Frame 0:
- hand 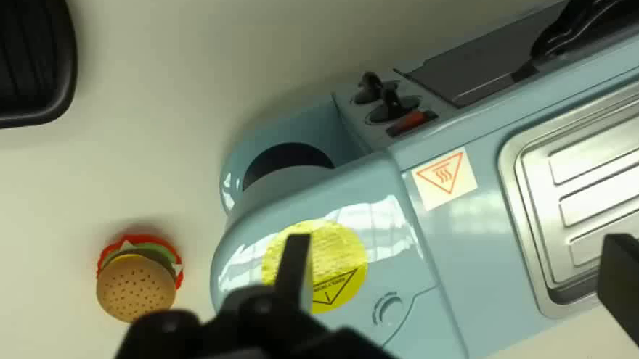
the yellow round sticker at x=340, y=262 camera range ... 32.3 cm
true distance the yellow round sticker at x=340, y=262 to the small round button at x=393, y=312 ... 5.3 cm
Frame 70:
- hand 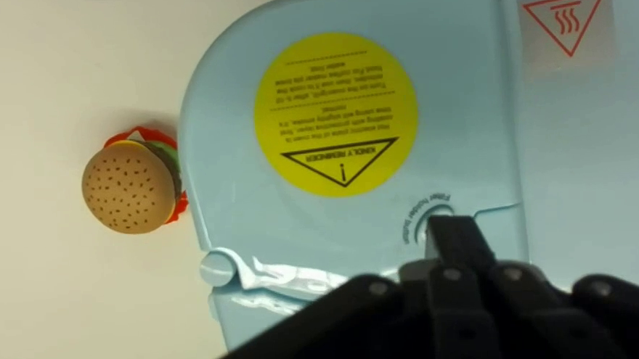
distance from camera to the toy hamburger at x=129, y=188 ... 38.0 cm
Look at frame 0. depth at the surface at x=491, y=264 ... 34.3 cm
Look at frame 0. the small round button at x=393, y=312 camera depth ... 34.1 cm
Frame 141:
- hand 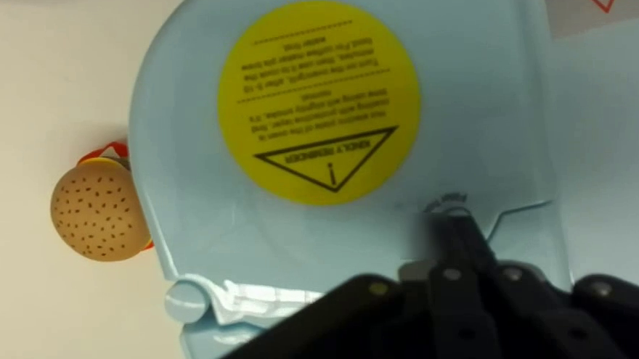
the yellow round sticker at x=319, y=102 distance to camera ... 17.0 cm
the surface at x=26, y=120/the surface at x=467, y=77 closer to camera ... the surface at x=467, y=77
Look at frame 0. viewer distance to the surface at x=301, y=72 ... 48.6 cm
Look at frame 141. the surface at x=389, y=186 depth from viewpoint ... 17.3 cm
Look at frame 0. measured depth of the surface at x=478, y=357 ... 36.7 cm
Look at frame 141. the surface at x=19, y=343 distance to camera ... 43.3 cm
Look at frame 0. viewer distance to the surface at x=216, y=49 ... 47.0 cm
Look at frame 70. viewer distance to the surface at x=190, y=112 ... 21.9 cm
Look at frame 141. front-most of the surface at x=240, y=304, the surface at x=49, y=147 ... the surface at x=240, y=304
